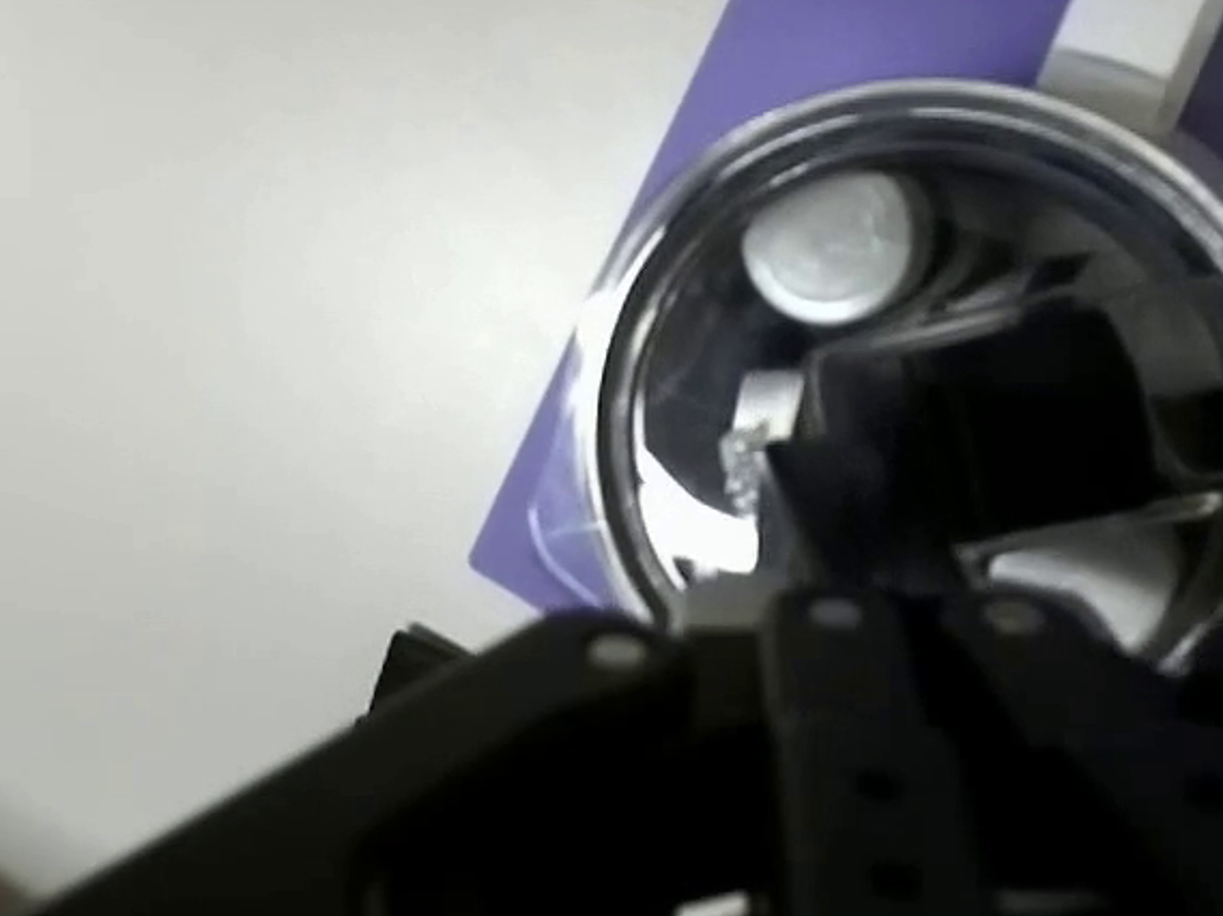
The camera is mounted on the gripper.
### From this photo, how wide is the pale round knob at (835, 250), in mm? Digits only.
22

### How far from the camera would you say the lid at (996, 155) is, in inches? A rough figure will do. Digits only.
7

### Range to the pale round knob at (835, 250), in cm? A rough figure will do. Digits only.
19

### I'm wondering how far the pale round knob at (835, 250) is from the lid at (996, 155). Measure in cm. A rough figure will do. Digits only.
2

